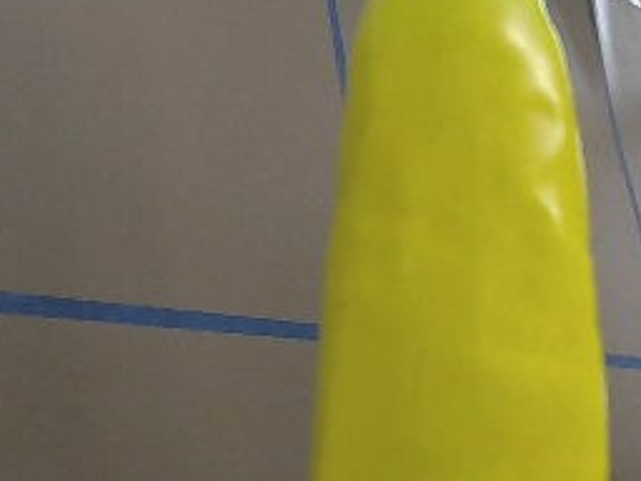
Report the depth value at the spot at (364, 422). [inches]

5.8 inches

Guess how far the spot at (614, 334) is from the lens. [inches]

37.7 inches

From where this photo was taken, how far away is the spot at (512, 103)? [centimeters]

15.7 centimeters

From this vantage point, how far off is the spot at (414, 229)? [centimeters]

15.2 centimeters

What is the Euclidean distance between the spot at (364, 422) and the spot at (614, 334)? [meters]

0.845 meters

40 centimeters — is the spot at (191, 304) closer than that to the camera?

No

